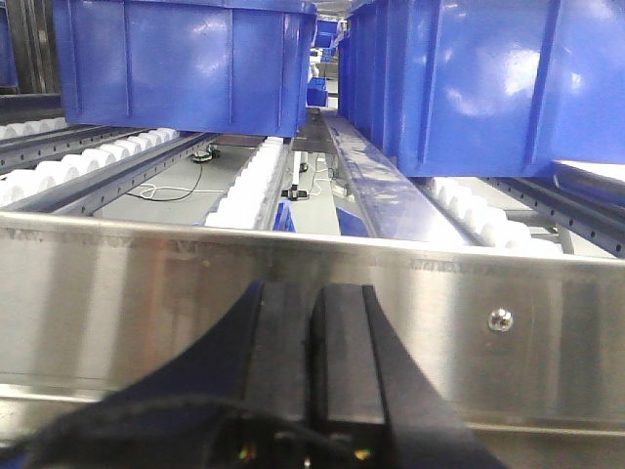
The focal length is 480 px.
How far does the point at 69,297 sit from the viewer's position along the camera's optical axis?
0.188 m

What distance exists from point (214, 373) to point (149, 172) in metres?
0.508

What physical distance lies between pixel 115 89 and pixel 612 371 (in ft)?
2.061

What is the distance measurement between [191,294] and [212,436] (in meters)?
0.131

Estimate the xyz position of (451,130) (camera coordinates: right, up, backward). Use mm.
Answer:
(135, 74, -431)

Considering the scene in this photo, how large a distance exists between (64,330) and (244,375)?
0.144 metres

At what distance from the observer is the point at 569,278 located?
18.8 centimetres

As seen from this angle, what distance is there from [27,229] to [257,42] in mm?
488

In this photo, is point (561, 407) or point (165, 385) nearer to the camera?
point (165, 385)

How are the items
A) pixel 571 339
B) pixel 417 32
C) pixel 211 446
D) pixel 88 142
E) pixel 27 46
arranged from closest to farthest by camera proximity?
pixel 211 446, pixel 571 339, pixel 417 32, pixel 88 142, pixel 27 46

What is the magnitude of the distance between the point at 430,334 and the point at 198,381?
0.131 meters

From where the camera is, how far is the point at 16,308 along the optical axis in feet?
0.627

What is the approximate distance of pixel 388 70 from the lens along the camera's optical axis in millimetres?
433

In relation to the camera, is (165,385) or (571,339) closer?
(165,385)

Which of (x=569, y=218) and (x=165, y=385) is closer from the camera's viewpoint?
(x=165, y=385)

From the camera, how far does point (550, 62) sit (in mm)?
411

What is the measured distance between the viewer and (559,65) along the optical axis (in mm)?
411

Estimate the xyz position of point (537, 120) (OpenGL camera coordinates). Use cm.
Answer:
(21.0, 8.2, -43.0)

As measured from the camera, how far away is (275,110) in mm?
659

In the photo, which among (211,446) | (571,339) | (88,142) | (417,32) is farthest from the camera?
(88,142)

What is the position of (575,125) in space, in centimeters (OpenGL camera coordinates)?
(24.1, 7.7, -42.6)

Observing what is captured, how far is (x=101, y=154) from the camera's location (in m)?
0.420

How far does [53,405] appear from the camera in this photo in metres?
0.203
